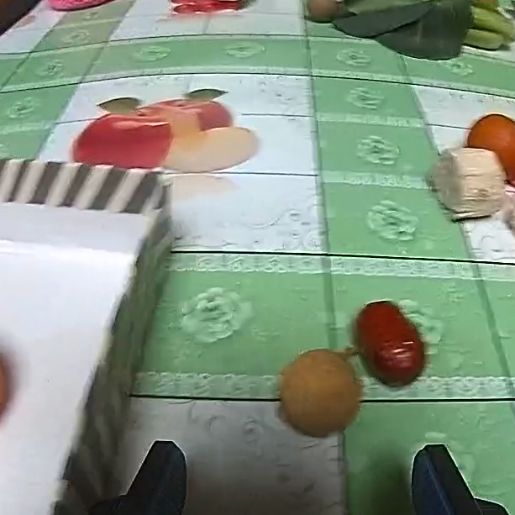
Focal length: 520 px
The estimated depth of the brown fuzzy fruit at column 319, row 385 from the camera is 5.3 in.
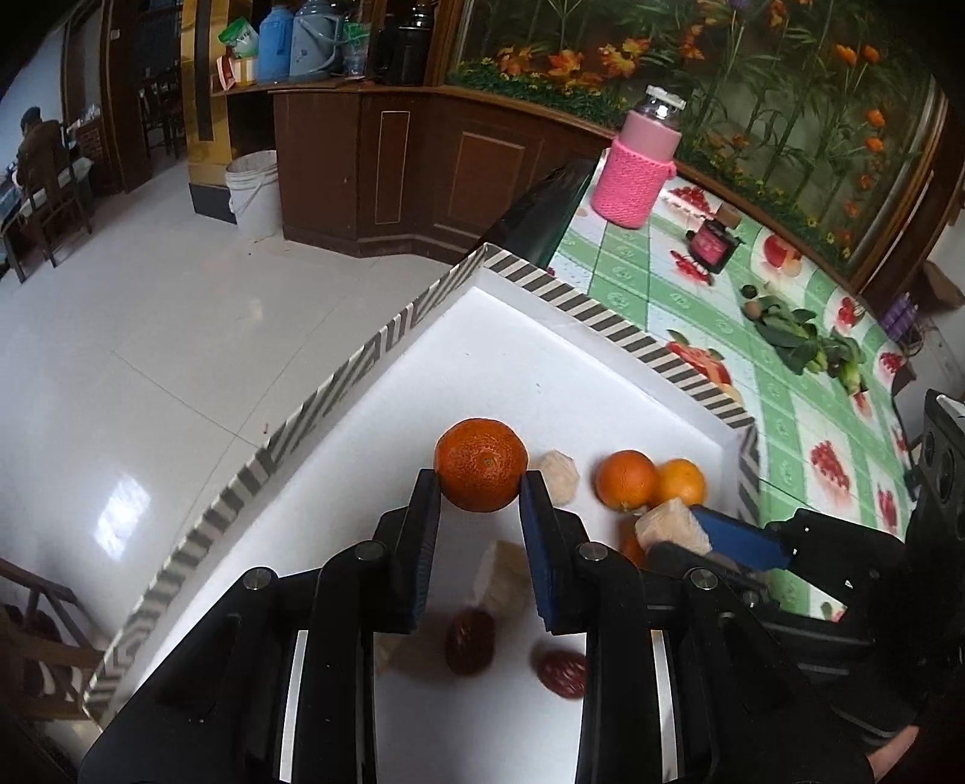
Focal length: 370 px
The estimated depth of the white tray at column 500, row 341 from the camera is 8.8 in.
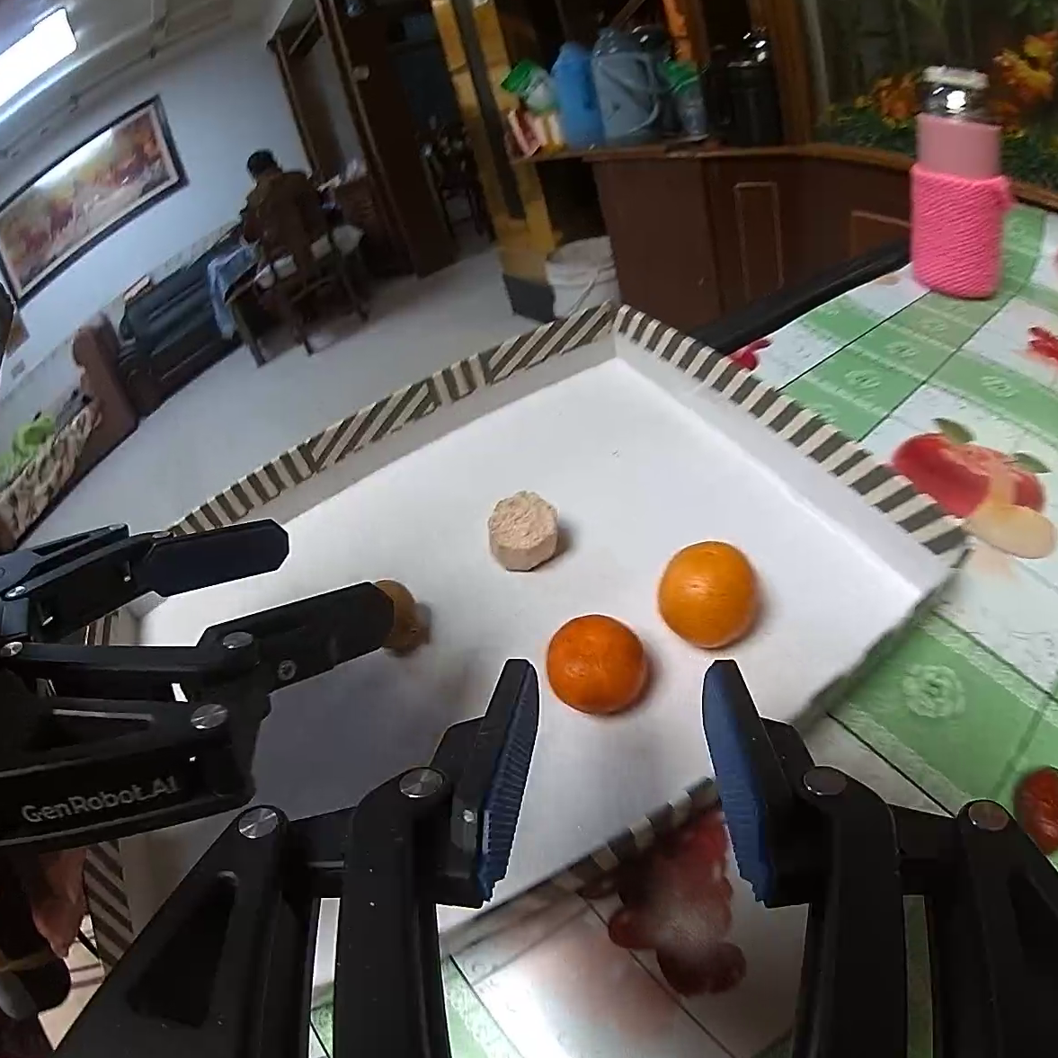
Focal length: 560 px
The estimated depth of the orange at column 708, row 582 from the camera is 6.6 in.
